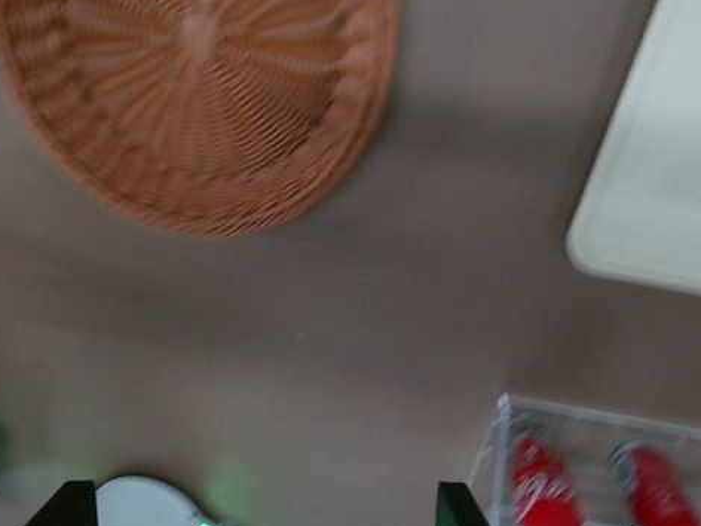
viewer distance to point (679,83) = 43.0cm
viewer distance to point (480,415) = 57.8cm
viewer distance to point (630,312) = 51.3cm
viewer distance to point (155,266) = 54.3cm
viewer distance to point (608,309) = 51.4cm
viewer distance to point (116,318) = 57.4cm
